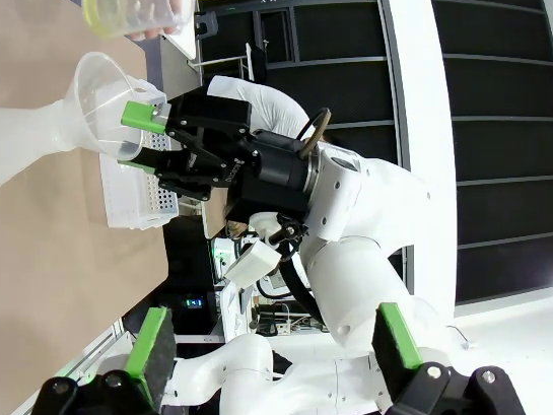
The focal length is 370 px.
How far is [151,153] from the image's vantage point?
1.153 feet

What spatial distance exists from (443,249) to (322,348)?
1932 millimetres

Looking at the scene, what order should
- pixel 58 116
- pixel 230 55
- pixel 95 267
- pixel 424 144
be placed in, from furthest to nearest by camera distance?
1. pixel 230 55
2. pixel 424 144
3. pixel 95 267
4. pixel 58 116

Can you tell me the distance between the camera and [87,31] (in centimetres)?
57.0

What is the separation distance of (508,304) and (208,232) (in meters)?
4.547

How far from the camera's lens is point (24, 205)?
1.349 feet

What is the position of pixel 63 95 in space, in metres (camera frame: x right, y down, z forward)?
(-0.344, -0.182, 0.506)

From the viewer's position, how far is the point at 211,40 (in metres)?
4.920

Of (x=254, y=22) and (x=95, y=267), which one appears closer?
(x=95, y=267)

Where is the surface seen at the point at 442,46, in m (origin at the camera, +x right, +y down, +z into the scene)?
(2.176, -2.118, 4.150)

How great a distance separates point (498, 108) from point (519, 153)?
27.15 inches

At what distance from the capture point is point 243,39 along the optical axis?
488.3cm

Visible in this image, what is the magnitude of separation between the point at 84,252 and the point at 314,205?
423 mm

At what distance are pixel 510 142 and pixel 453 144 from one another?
40.00 inches

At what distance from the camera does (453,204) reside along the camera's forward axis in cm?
416.3

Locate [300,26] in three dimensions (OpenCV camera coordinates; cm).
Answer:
(34.8, -258.1, 481.0)

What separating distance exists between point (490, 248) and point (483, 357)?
1698mm

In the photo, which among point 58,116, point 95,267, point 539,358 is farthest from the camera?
point 539,358

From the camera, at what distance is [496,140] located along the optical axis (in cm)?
424.7

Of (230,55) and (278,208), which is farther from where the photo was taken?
(230,55)

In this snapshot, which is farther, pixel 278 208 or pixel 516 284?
pixel 516 284

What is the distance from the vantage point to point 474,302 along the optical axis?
14.878ft

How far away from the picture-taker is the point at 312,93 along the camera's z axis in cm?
478.6
